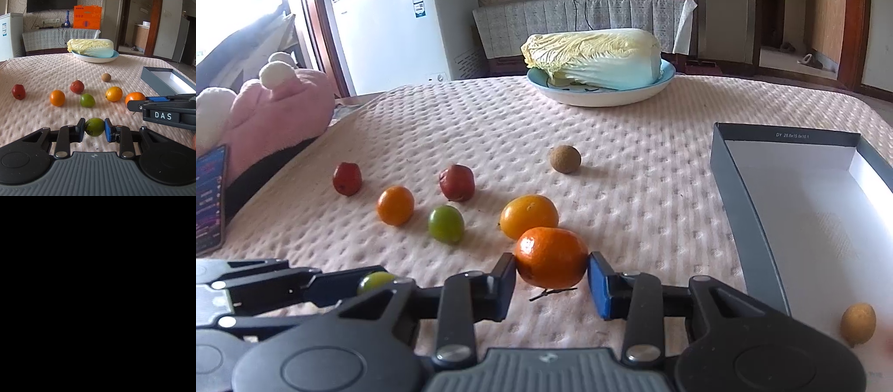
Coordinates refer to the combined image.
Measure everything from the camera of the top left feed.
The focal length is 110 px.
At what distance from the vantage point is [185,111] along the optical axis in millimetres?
77

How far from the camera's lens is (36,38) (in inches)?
53.09

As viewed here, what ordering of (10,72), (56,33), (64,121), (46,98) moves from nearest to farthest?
(64,121)
(46,98)
(10,72)
(56,33)

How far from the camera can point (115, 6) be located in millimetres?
1575

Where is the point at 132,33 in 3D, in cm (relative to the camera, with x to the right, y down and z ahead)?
(114.9, -209.5, 310.5)

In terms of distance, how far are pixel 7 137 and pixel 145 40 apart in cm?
335.7

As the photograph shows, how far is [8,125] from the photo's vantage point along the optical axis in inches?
6.04

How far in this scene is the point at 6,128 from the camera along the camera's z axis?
147mm

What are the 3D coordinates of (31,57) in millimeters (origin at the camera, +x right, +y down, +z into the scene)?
(-305, -184, 426)

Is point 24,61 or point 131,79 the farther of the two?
point 24,61

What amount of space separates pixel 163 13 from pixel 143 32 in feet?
3.145

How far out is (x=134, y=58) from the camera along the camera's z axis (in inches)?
20.70

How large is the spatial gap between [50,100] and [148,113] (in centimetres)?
16.9

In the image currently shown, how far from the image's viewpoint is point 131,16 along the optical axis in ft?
8.945

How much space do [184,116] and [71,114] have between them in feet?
0.580

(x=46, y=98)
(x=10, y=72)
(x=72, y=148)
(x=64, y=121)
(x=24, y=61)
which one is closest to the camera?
(x=72, y=148)

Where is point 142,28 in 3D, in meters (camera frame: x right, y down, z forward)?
(1.314, -2.006, 2.655)

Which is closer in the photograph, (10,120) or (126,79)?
(10,120)

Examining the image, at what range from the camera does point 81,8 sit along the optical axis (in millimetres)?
1212

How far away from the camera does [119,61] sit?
46.1 cm

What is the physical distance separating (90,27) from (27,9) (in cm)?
124.6

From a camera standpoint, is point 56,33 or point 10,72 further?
point 56,33

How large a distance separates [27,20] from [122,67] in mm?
2116
